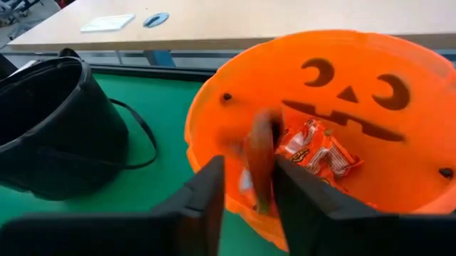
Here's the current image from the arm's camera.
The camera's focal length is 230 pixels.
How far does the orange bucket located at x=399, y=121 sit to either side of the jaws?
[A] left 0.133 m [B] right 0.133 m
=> [B] right 0.133 m
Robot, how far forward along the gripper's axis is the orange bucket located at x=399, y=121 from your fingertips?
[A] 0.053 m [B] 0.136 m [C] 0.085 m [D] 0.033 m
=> [C] 0.085 m
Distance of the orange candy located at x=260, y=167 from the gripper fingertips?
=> 0.012 m.
